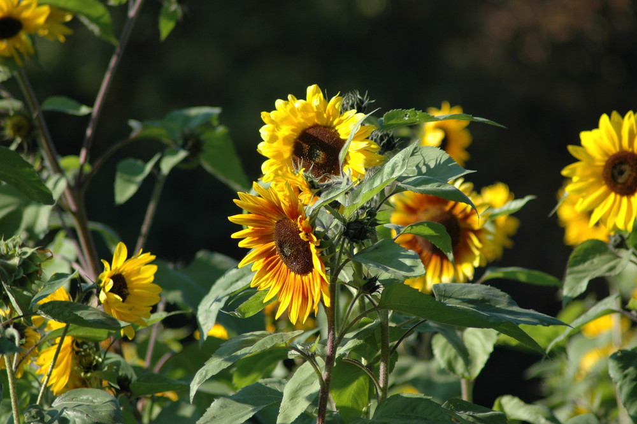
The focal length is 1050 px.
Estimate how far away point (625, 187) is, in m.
1.080
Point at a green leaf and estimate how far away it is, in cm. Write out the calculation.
Location: (422, 118)
Endpoints: (379, 119), (503, 127)
Size in pixels = sqrt((503 - 379)**2 + (127 - 119)**2) = 124 px
Actual size ~ 10.8 cm
Depth = focal length * actual size / size in pixels = 1050 * 10.8 / 124 = 91.5 cm
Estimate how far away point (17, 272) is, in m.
0.900
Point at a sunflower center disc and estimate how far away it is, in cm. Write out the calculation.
Location: (292, 247)
Endpoints: (279, 220), (306, 273)
Size in pixels = sqrt((306 - 279)**2 + (273 - 220)**2) = 59 px
Actual size ~ 4.9 cm
Depth = focal length * actual size / size in pixels = 1050 * 4.9 / 59 = 87.2 cm
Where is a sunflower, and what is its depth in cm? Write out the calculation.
Location: (281, 250)
Endpoints: (255, 182), (307, 316)
Size in pixels = sqrt((307 - 255)**2 + (316 - 182)**2) = 144 px
Actual size ~ 12.1 cm
Depth = focal length * actual size / size in pixels = 1050 * 12.1 / 144 = 88.2 cm
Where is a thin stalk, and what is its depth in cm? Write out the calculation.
Location: (51, 365)
Endpoints: (36, 404), (68, 324)
Size in pixels = sqrt((68 - 36)**2 + (404 - 324)**2) = 86 px
Actual size ~ 7.5 cm
Depth = focal length * actual size / size in pixels = 1050 * 7.5 / 86 = 91.6 cm
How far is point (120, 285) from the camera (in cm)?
98.6
